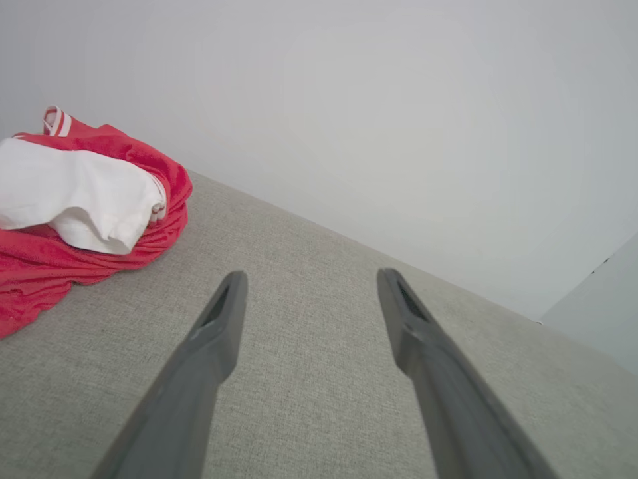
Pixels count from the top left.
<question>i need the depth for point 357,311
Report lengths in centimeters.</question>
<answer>32.8 cm</answer>
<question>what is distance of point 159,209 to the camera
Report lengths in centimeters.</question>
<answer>22.8 cm</answer>
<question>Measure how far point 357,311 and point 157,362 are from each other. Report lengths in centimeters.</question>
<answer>18.5 cm</answer>
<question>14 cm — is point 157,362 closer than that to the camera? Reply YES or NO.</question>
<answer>NO</answer>
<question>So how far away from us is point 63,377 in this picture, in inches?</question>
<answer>7.2 in</answer>
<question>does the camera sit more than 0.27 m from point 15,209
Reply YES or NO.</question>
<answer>NO</answer>
